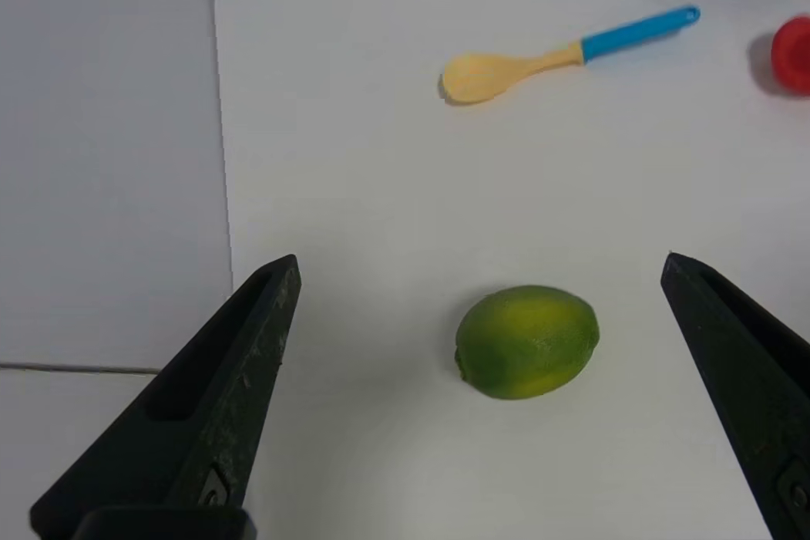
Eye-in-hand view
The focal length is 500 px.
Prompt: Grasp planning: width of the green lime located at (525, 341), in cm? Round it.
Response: I'd put it at 8 centimetres.

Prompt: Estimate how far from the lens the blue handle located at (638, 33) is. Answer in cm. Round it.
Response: The depth is 33 centimetres.

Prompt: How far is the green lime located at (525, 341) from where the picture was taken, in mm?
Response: Close to 270 millimetres.

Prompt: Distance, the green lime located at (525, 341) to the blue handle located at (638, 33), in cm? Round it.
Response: About 23 centimetres, straight-line.

